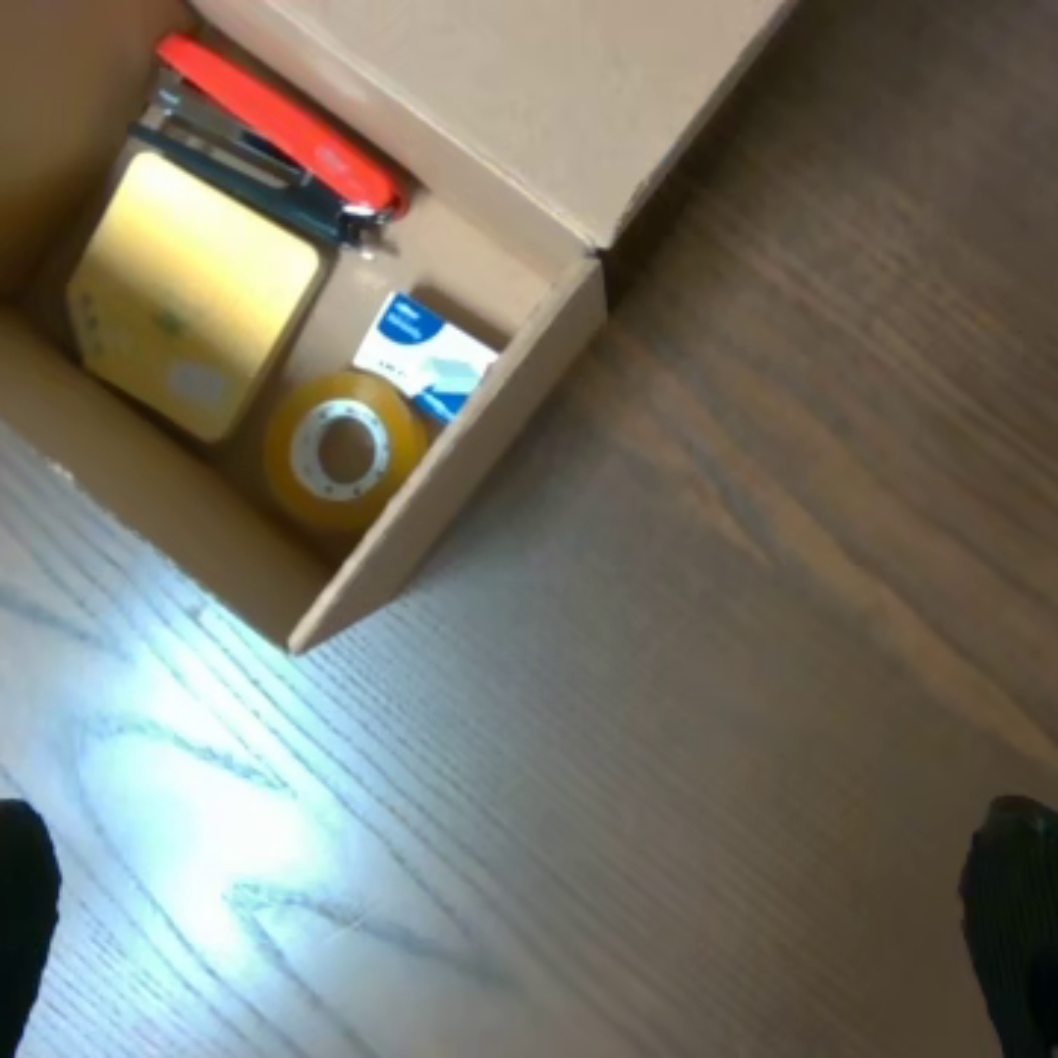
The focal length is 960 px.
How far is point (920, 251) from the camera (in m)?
0.322
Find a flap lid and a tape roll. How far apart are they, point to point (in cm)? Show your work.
Flap lid: at (573, 86), depth ≈ 23.5 cm
Tape roll: at (358, 402), depth ≈ 33.5 cm
Offset across the image ≈ 9.4 cm
Depth offset = 33.5 − 23.5 = 10.0 cm
Total distance = √(offset across the image² + depth offset²) = √(9.4² + 10.0²) = 13.7 cm
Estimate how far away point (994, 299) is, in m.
0.320
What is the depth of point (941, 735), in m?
0.331
